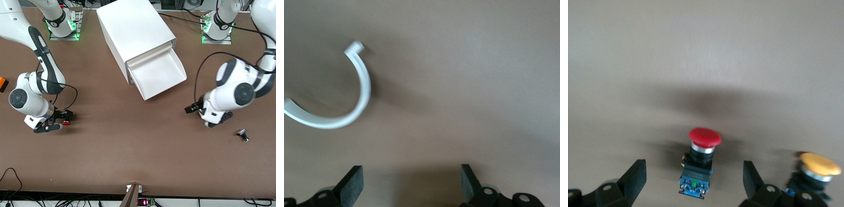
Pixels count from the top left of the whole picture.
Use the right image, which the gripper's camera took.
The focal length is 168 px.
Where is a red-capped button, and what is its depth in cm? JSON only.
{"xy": [700, 161], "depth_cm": 19.4}
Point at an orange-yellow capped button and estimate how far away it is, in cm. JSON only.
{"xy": [816, 167], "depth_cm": 18.8}
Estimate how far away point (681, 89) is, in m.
0.210
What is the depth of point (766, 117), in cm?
20.8
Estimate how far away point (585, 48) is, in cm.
21.1
